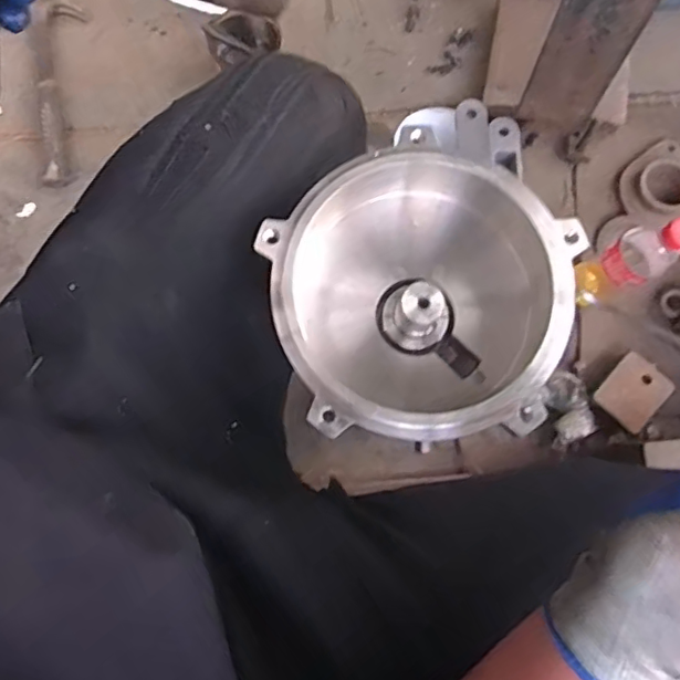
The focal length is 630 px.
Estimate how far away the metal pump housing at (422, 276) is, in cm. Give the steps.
Edges: (422, 109), (420, 451)
Real size ≈ 24.4 cm
Size in the image = √((422 - 420)² + (451 - 109)²) = 342 px
Distance from the camera = focal length · real size / size in the image = 630 · 24.4 / 342 = 44.9 cm
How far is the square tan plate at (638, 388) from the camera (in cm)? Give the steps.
Edges: (654, 365), (611, 418)
Real size ≈ 9.1 cm
Size in the image = √((654 - 611)² + (418 - 365)²) = 68 px
Distance from the camera = focal length · real size / size in the image = 630 · 9.1 / 68 = 84.3 cm
